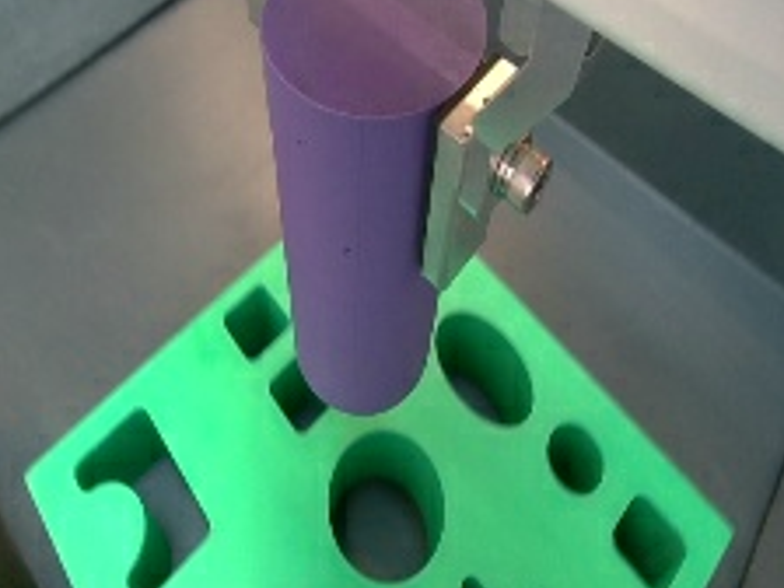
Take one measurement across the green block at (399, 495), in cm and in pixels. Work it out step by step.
Physical span ≈ 30.2 cm
Edges: (33, 495), (698, 495)
Span in pixels = 698 − 33 = 665 px
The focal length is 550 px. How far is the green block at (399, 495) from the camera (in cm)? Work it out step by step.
Distance = focal length × physical span ÷ span in pixels = 550 × 30.2 ÷ 665 = 25.0 cm
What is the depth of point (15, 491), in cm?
29.5
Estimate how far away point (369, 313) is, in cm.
14.6
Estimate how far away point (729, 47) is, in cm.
6.3
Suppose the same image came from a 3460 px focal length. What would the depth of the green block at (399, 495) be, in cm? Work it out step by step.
Distance = focal length × physical span ÷ span in pixels = 3460 × 30.2 ÷ 665 = 157.1 cm
